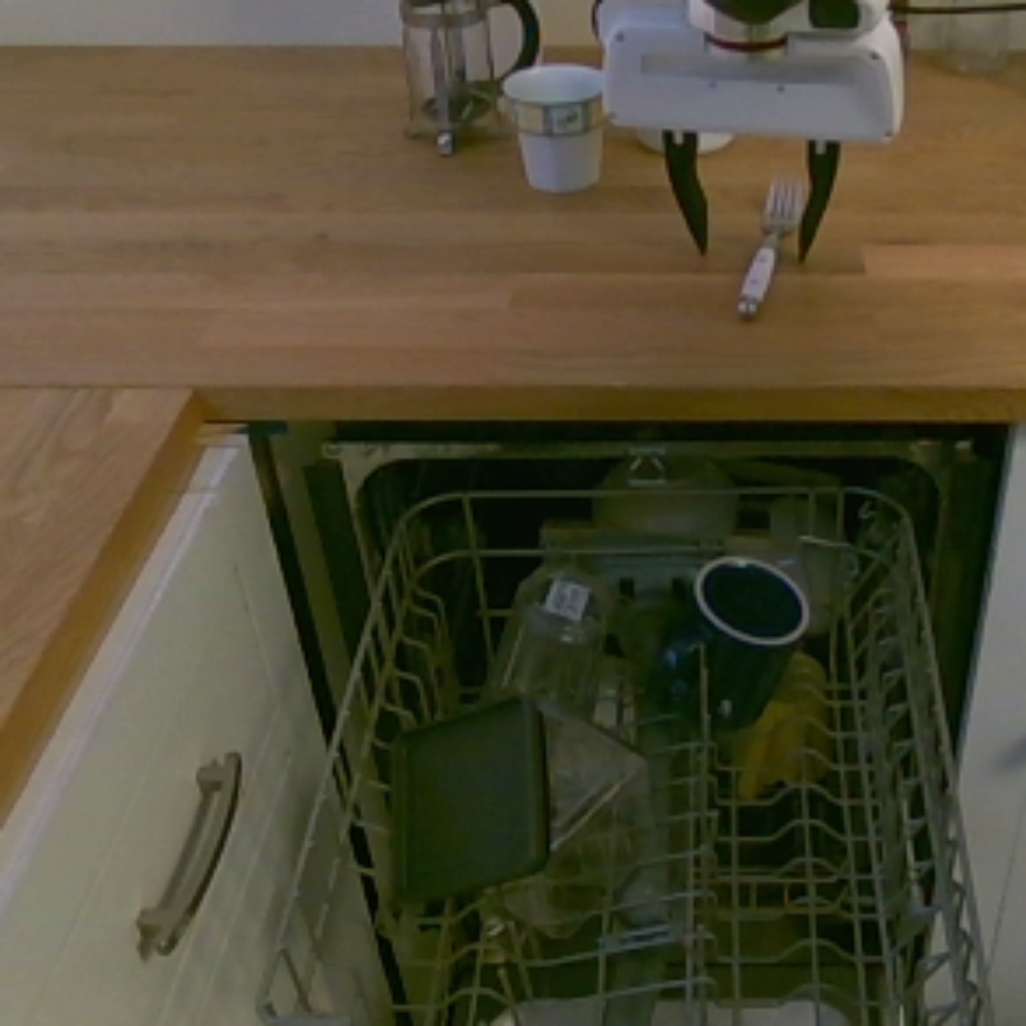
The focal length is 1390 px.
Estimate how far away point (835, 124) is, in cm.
90.7
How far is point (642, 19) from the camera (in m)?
0.893
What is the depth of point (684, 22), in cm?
88.8
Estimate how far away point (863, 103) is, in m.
0.893
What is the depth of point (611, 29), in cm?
90.3
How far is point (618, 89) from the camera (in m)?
0.929
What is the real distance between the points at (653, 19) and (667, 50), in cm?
2.2
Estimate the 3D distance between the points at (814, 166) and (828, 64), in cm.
7.4
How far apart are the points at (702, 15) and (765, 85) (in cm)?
6.6
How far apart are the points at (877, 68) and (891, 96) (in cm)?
2.2
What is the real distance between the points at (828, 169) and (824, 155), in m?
0.010
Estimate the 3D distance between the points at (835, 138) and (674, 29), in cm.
12.6
